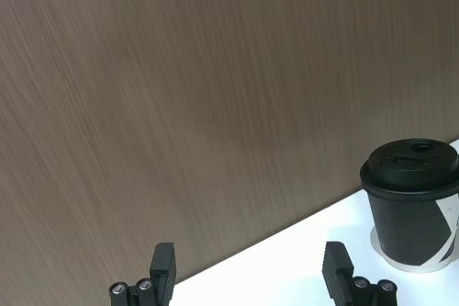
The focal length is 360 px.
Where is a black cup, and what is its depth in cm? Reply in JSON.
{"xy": [416, 178], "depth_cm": 29.1}
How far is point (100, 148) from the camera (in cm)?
34.2
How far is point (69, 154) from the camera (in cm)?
33.2
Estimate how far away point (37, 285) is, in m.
0.354
